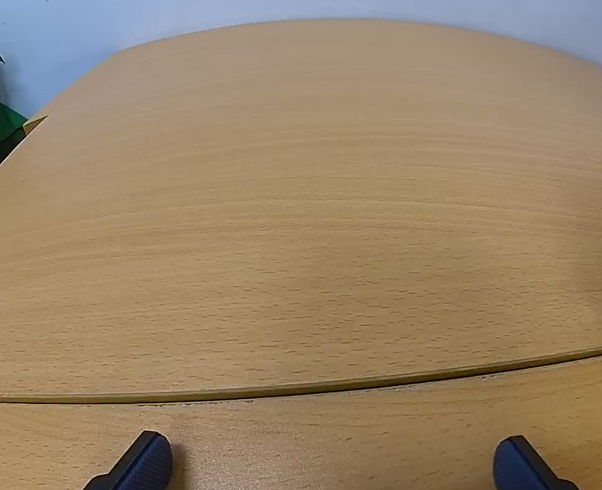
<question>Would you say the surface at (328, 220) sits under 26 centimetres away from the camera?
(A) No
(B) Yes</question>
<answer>(B)</answer>
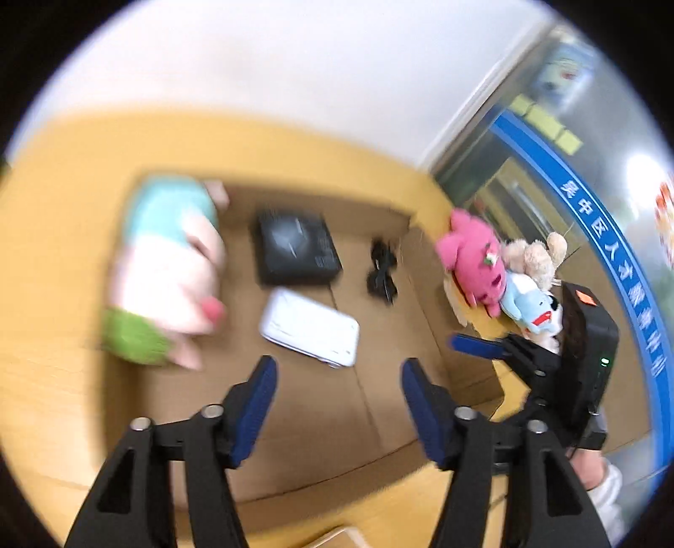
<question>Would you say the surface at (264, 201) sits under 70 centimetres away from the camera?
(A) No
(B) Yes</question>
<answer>(B)</answer>
